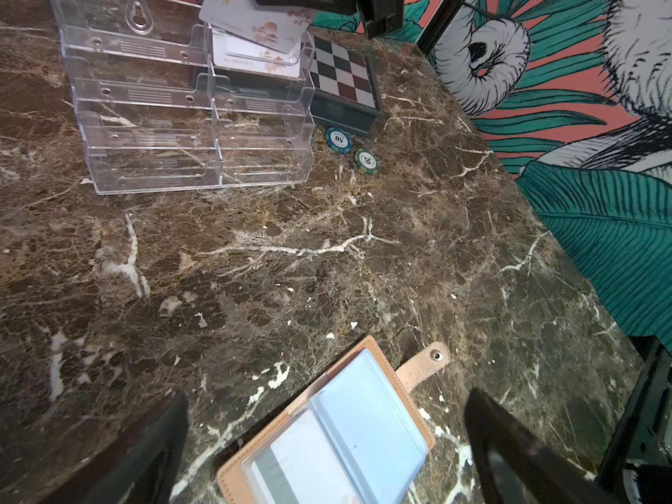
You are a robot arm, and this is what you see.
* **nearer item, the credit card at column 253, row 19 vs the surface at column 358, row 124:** the credit card at column 253, row 19
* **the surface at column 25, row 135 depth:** 21.7 centimeters
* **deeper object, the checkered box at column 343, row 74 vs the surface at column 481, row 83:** the surface at column 481, row 83
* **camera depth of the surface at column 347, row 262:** 30.8 centimeters
